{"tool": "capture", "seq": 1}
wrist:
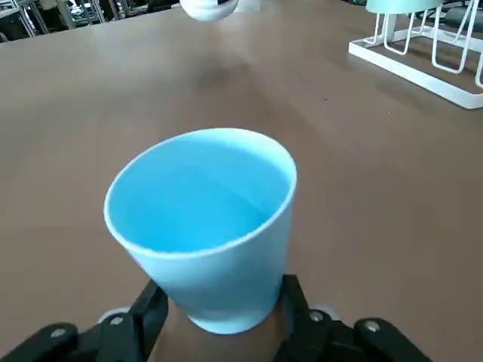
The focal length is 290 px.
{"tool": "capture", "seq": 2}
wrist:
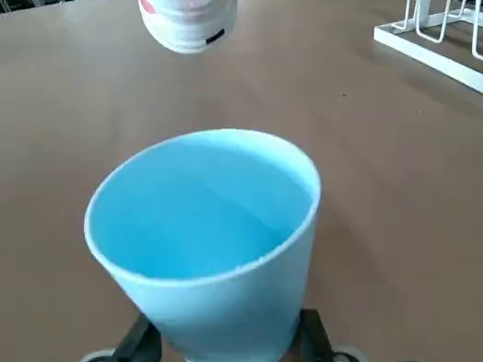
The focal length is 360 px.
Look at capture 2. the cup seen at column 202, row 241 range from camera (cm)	17
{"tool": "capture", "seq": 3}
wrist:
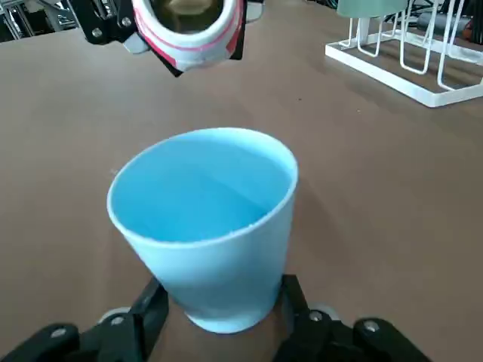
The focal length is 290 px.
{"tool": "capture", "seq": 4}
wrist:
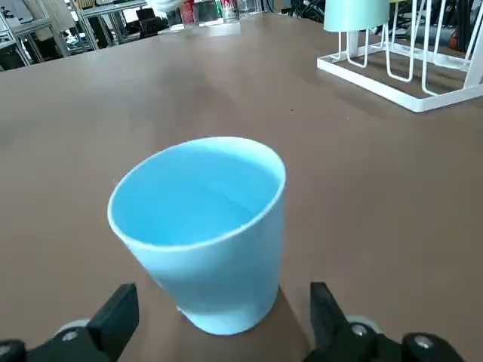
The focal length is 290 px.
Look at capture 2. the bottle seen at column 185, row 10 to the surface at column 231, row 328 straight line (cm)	20
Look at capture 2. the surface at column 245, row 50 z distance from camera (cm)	49
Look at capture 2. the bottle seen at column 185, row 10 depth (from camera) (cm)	23
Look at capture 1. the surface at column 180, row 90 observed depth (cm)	42
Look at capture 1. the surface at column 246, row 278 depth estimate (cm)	10
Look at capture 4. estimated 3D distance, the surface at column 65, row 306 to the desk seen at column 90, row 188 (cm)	14
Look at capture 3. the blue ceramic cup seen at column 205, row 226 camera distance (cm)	17
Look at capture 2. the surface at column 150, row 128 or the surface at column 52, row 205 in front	surface at column 52, row 205
